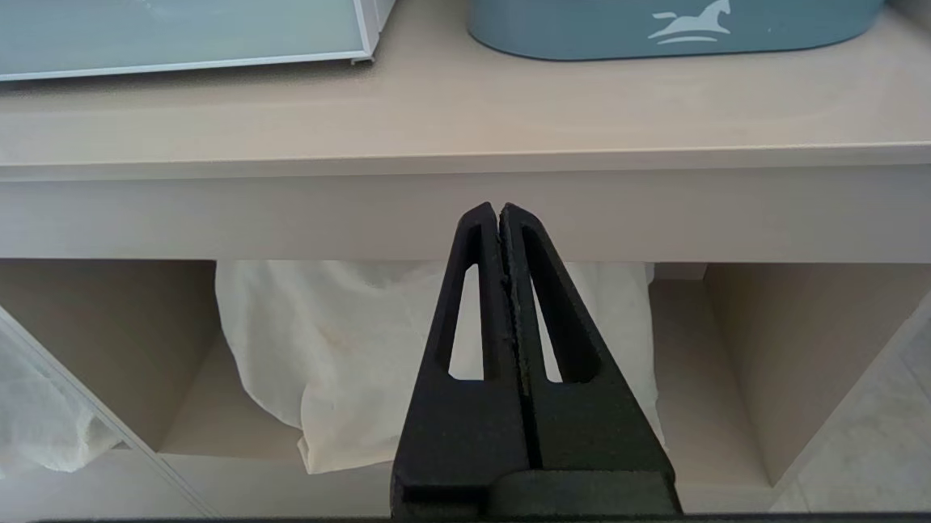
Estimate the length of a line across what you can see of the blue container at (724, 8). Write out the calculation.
Real size ≈ 30.2 cm
Edges: (471, 8), (881, 8)
Size in pixels = 881 − 471 = 410 px
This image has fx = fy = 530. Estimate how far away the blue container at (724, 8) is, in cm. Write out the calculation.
Distance from the camera = focal length × real size ÷ size in pixels = 530 × 30.2 ÷ 410 = 39.0 cm
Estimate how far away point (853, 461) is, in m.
1.006
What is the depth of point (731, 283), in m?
0.751
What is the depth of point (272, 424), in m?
0.745
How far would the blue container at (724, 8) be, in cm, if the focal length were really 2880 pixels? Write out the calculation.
Distance from the camera = focal length × real size ÷ size in pixels = 2880 × 30.2 ÷ 410 = 212.1 cm
